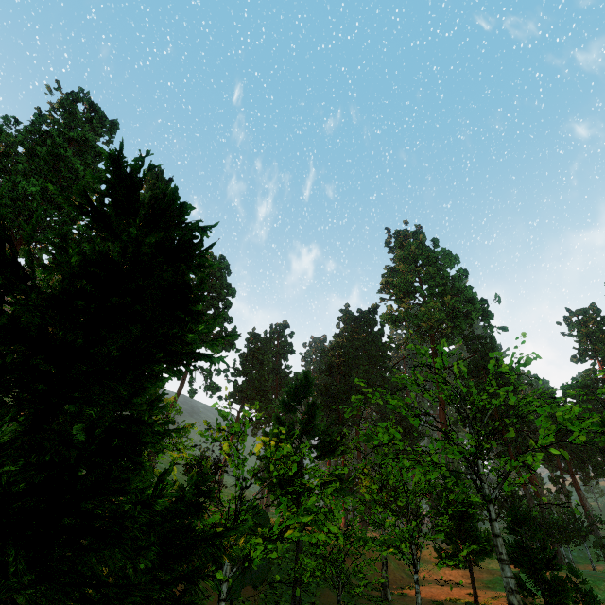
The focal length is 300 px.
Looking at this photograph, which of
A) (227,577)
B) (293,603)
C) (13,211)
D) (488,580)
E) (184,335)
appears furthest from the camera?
(488,580)

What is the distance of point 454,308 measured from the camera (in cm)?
4659

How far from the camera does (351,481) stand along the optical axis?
66.0 ft

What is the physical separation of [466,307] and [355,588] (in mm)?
42816

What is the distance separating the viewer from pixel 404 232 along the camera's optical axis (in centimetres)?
6178

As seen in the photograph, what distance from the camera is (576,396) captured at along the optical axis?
50812 mm

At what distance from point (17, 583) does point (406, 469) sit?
1657 cm

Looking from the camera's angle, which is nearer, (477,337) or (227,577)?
(227,577)

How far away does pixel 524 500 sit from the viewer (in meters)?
48.1

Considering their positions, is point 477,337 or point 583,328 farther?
point 583,328

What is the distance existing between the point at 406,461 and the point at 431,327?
4090cm

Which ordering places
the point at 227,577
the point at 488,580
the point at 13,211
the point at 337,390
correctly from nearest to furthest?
the point at 227,577
the point at 13,211
the point at 488,580
the point at 337,390

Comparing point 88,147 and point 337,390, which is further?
point 337,390

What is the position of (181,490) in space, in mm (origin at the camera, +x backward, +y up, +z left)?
(-4406, -2733, 1769)

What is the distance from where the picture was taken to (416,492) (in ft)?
49.7

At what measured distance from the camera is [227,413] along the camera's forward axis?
9.51 meters

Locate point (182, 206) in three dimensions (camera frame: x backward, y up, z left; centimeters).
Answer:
(-502, 159, 198)

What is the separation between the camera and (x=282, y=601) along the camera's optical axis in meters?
18.6

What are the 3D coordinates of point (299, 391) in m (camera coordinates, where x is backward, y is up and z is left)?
(-22.86, -6.75, 0.25)

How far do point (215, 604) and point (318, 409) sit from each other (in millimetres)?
12460

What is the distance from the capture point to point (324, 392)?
41.2 metres

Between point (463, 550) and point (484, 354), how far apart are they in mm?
42429

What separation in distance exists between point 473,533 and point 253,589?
593 inches
